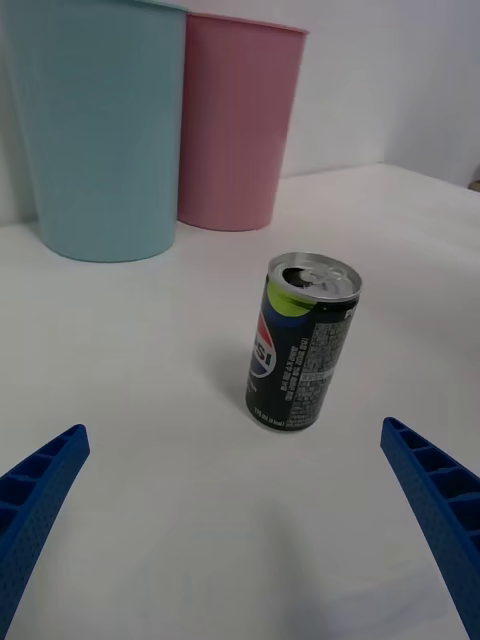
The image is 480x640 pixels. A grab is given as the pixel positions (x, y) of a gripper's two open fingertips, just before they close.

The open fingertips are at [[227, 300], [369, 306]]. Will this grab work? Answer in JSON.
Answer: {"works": true}

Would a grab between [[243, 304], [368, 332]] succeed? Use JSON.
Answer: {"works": true}

